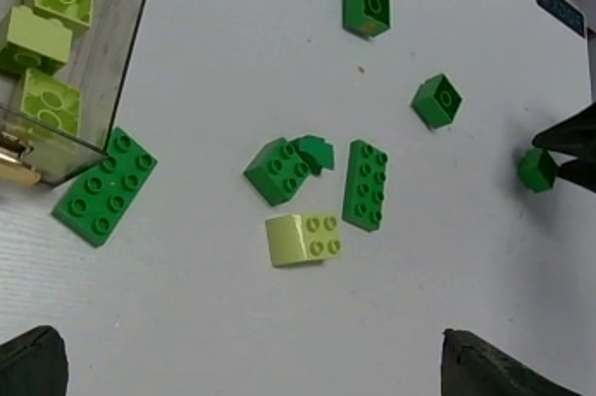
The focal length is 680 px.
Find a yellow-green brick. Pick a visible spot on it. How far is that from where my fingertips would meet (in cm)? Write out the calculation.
Where the fingertips would meet: at (250, 344), depth ≈ 14.9 cm
Yellow-green brick: at (300, 236), depth ≈ 45.0 cm
Forward = object depth - fingertip depth = 45.0 - 14.9 = 30.1 cm
Right of the fingertips ≈ 2.3 cm
Down from the fingertips ≈ -3.8 cm
Straight-line distance = √(forward² + right² + down²) = √(30.1² + 2.3² + (-3.8)²) = 30.4 cm
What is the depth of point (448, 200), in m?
0.589
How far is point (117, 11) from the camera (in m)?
0.372
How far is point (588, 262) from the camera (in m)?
0.729
